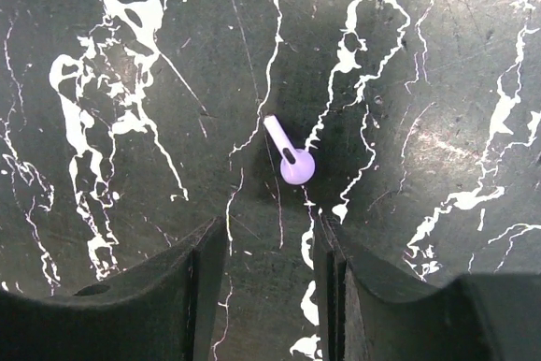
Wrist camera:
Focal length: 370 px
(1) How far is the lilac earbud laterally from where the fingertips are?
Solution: 0.5 inches right
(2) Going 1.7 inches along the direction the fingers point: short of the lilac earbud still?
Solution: No
